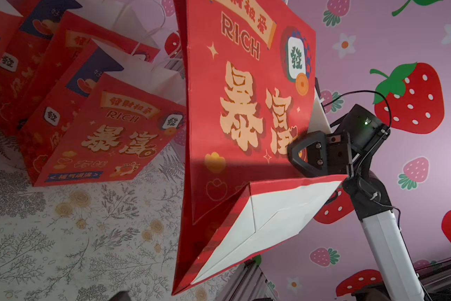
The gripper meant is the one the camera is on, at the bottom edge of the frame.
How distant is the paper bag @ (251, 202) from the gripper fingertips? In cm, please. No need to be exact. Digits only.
6
